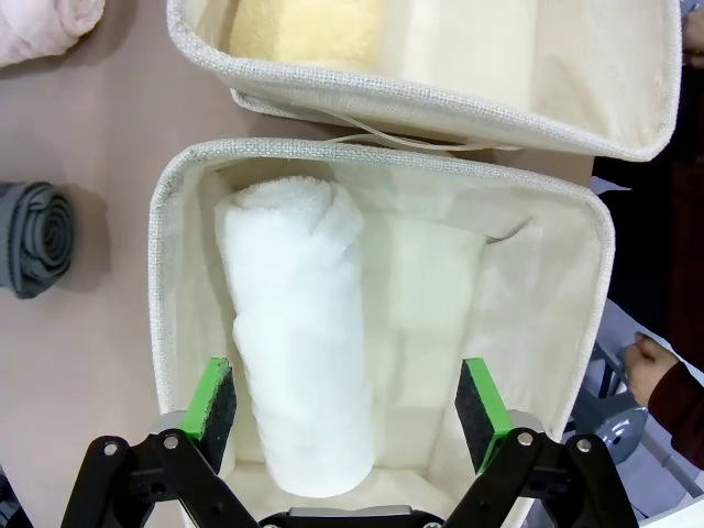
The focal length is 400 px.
depth from camera for the point at 564,253
No need to be exact.

214 millimetres

Less than 90 millimetres from the camera: is that where the white towel at pixel 298,352 is? Answer yes or no.

no

Estimate the distance between the camera and the point at 43,387. No need to be exact.

290 millimetres

Okay, the point at 388,14 versus the point at 62,345: which one's closer to the camera?

the point at 388,14

